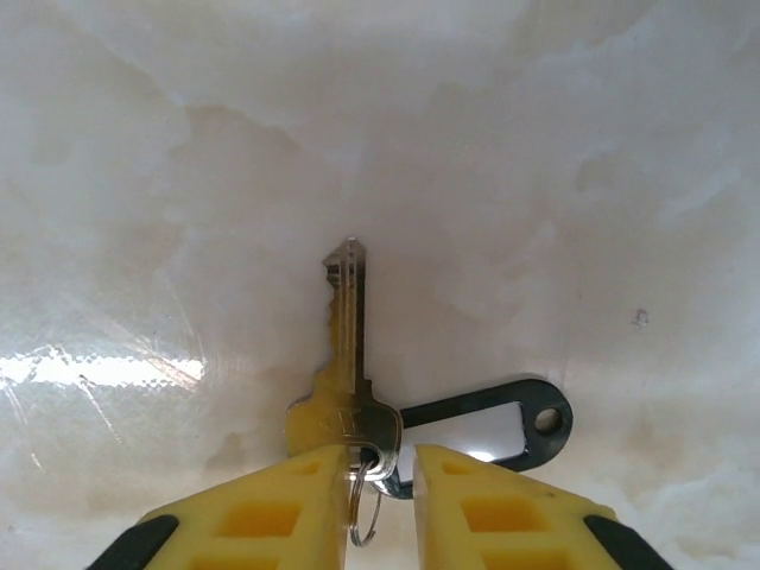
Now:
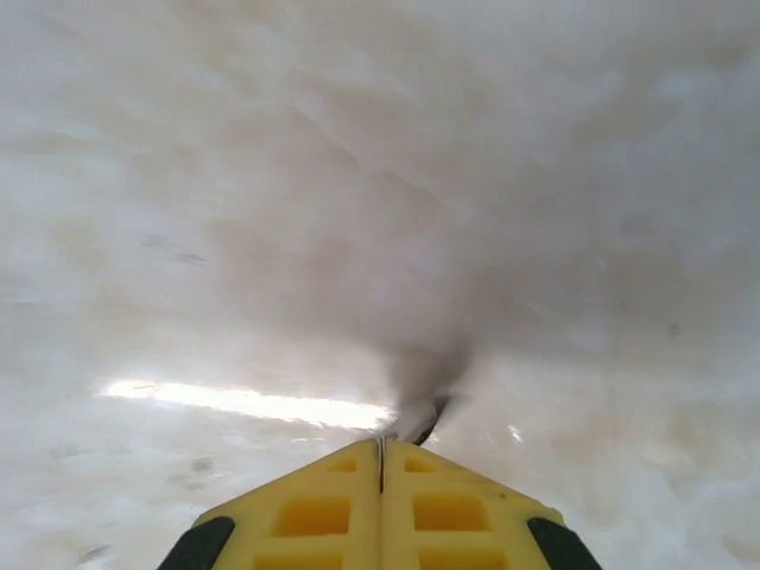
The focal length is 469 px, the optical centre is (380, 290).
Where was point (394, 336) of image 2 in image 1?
[256, 363]
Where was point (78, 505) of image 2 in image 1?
out of view
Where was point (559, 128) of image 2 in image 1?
[486, 24]
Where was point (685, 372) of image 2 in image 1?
[650, 365]
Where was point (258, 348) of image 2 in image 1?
[38, 404]
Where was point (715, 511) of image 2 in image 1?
[672, 514]
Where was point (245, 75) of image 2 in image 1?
out of view
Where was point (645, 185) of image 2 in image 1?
[609, 115]
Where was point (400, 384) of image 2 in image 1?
[274, 426]
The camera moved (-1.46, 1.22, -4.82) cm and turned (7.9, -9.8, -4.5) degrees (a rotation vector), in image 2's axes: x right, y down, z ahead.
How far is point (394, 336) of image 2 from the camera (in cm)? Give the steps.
Match in image 1: (256, 363)
Lens distortion: small
With the camera's turn undone = (256, 363) rotated by (-7.9, 9.8, 4.5) degrees = (329, 421)
Shift in y = 421 − 336 = 85 px
Pixels from centre = 421 − 290 = 131 px
Depth = (focal length × move down − pixels from centre × move ahead) / shift = (469 × 1.22 − 131 × (-4.82)) / 85 = (572.18 − (-631.42)) / 85 = 1203.6 / 85 = 14.2 cm
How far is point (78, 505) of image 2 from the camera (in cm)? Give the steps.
Match in image 1: out of view, so can't triangulate
Estimated depth ≈ 15.7 cm
